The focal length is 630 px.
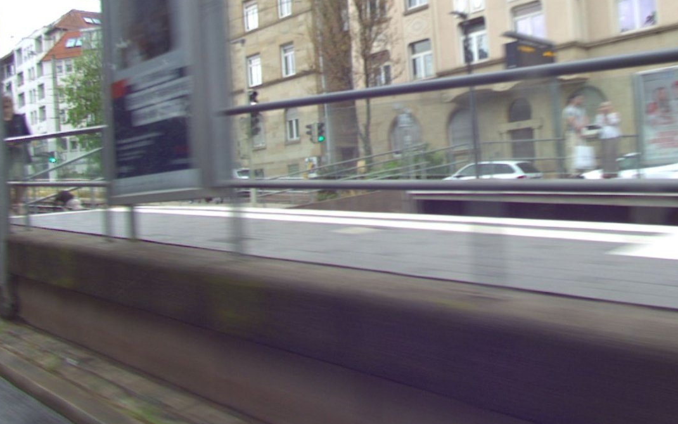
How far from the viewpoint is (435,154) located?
2706 millimetres

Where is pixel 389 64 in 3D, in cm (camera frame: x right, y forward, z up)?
(23, 279, 64)

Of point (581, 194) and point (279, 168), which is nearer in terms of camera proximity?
point (279, 168)

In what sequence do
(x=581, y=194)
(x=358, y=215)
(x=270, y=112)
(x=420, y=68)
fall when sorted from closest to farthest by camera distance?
(x=420, y=68)
(x=270, y=112)
(x=358, y=215)
(x=581, y=194)

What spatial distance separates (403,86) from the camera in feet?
9.12

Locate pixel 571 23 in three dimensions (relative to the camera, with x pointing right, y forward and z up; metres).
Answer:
(8.37, 21.59, 6.54)

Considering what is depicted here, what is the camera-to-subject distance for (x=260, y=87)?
354cm

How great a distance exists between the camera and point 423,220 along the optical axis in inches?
181

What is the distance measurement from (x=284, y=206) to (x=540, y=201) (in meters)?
8.80

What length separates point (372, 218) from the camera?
4.92m

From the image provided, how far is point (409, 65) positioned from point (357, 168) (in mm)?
562

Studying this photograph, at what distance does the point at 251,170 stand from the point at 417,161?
1.19m

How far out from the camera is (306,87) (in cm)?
326

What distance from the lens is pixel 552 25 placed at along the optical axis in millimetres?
22084

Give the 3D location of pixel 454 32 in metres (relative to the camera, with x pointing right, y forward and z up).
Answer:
(4.81, 25.46, 7.21)

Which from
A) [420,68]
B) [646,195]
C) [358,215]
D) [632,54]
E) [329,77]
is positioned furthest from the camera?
[632,54]

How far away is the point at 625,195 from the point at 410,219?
288 inches

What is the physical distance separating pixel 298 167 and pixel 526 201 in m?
10.2

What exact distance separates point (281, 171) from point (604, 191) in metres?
8.86

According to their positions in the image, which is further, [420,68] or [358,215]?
[358,215]

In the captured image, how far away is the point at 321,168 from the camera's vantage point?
3228 mm

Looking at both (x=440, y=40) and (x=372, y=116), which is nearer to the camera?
(x=372, y=116)

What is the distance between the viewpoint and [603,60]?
21.8 meters
